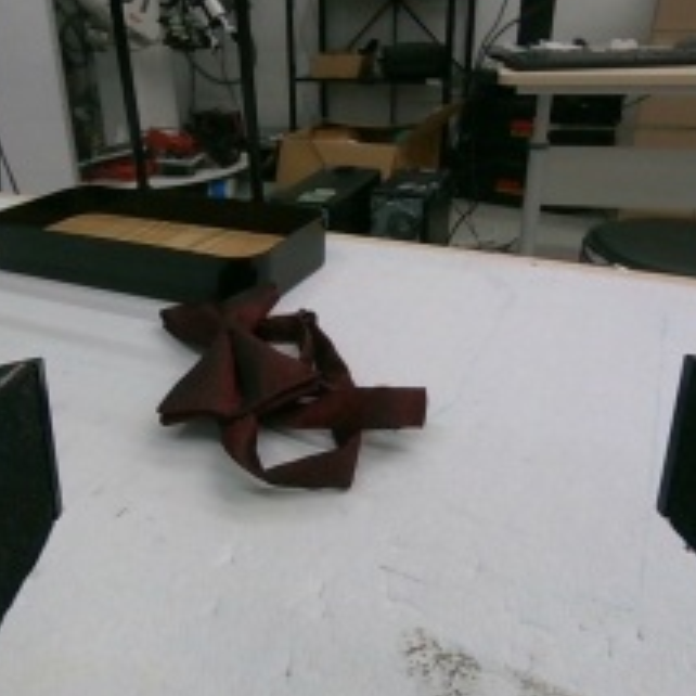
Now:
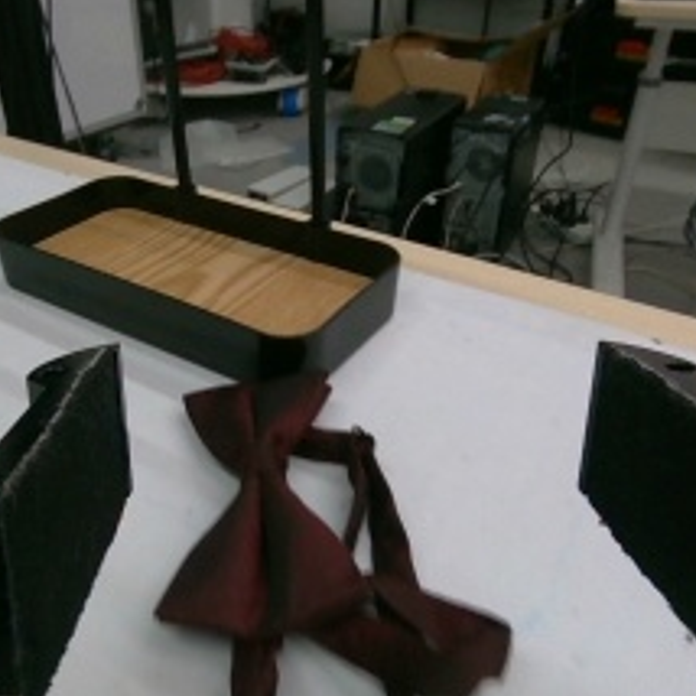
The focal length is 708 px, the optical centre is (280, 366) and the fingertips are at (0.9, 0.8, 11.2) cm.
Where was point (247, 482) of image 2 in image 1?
[219, 339]
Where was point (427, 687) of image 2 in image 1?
[368, 425]
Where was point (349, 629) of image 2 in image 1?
[306, 410]
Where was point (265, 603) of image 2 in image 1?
[241, 398]
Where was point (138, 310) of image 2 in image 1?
[113, 270]
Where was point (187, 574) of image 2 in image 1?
[178, 390]
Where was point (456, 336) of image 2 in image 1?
[378, 272]
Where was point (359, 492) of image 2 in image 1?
[306, 349]
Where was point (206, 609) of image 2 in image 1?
[197, 402]
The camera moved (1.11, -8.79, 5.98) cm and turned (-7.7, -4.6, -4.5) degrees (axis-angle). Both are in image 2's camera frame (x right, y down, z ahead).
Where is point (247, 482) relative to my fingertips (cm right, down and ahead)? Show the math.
Same point in image 1: (219, 339)
Lens distortion: small
Without the rotation = (219, 339) rotated by (7.7, 4.6, 4.5) degrees = (282, 240)
Shift in y = 240 - 482 = -242 px
Pixels from centre = 240 - 366 = -126 px
Depth = (focal length * move down - pixels from centre * move ahead) / shift = (708 * (-8.79) - (-126) * 5.98) / (-242) = (-6223.32 - (-753.48)) / (-242) = -5469.84 / (-242) = 22.6 cm
Right of the camera = (x - centre x) * depth / focal length = (247 - 280) * 22.6 / 708 = -1.1 cm
Down from the camera = (y - centre y) * depth / focal length = (482 - 366) * 22.6 / 708 = 3.7 cm
From the fingertips = (right, down, depth) - fingertips = (-1.1, 3.7, 22.6) - (0.9, 0.8, 11.2) = (-2.0, 2.9, 11.4) cm
Between the fingers? no
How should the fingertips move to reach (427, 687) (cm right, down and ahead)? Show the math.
Same point in image 1: (368, 425)
Lens distortion: small
Without the rotation = (368, 425) rotated by (7.7, 4.6, 4.5) degrees = (425, 339)
Shift in y = 339 - 687 = -348 px
Pixels from centre = 339 - 366 = -27 px
Depth = (focal length * move down - pixels from centre * move ahead) / shift = (708 * (-8.79) - (-27) * 5.98) / (-348) = (-6223.32 - (-161.46)) / (-348) = -6061.86 / (-348) = 17.4 cm
Right of the camera = (x - centre x) * depth / focal length = (427 - 280) * 17.4 / 708 = 3.6 cm
Down from the camera = (y - centre y) * depth / focal length = (687 - 366) * 17.4 / 708 = 7.9 cm
From the fingertips = (right, down, depth) - fingertips = (3.6, 7.9, 17.4) - (0.9, 0.8, 11.2) = (2.7, 7.1, 6.2) cm
Between the fingers? no
